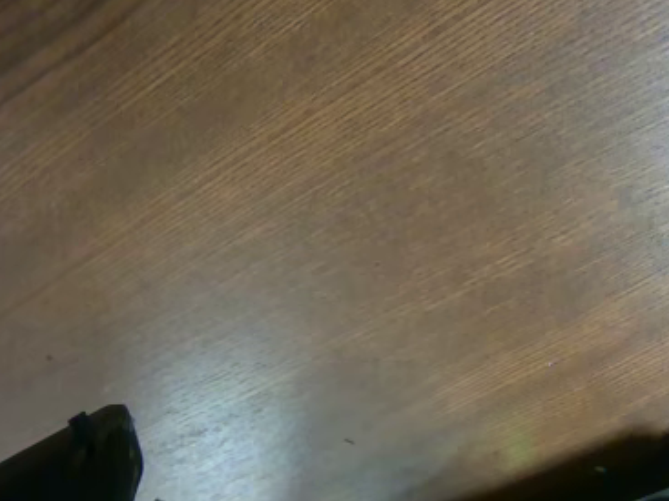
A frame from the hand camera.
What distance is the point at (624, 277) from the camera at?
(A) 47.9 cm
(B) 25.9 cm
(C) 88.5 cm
B
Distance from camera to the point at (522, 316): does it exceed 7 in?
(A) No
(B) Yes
B
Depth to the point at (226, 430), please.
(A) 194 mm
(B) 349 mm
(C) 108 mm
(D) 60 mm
B
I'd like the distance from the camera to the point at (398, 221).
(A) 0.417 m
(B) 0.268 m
B
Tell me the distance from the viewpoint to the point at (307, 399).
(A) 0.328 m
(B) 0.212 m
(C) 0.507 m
A
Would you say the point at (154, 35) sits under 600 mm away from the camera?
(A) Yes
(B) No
A
